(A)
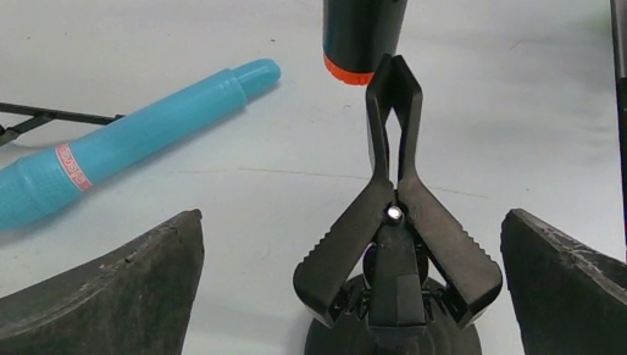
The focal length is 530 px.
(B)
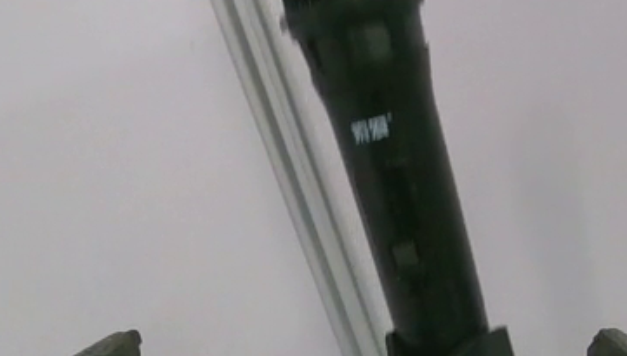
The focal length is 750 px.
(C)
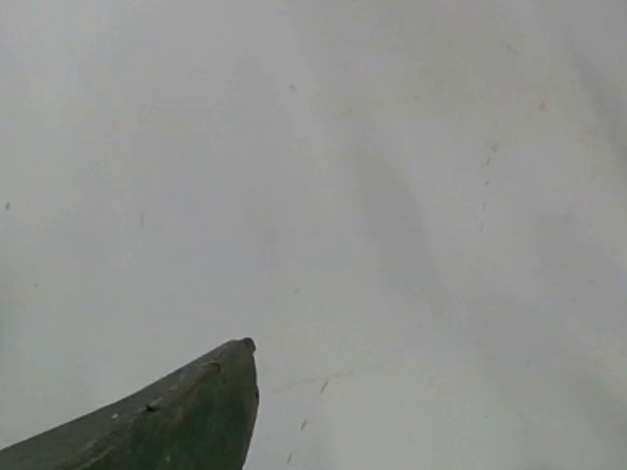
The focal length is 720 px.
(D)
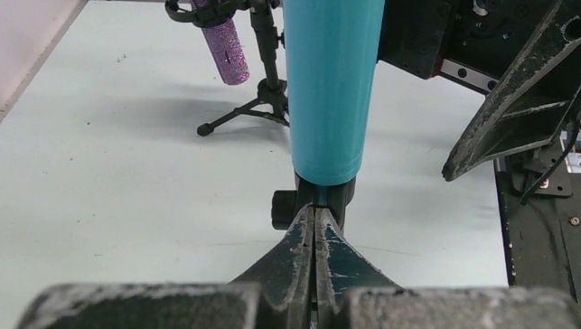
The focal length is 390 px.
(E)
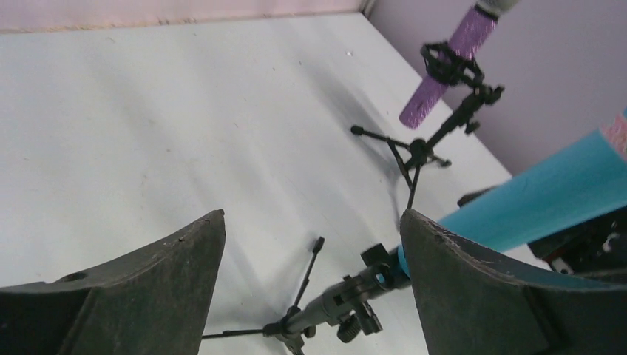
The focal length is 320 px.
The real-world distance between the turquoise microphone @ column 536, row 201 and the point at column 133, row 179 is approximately 39.6 cm.
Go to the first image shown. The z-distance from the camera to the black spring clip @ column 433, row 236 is 13.2 cm.
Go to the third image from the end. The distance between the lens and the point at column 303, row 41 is 45.3 cm.
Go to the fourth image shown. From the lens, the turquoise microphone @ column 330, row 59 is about 12.5 cm away.
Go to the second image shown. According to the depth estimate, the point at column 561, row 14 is 51.5 cm from the camera.
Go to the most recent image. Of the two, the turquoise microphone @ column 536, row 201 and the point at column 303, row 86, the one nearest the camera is the turquoise microphone @ column 536, row 201.
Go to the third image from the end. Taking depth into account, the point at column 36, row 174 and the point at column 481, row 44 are 26.2 cm apart.
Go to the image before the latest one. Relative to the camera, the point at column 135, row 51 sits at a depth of 66.5 cm.
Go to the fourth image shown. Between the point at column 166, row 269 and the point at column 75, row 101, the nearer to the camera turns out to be the point at column 166, row 269.
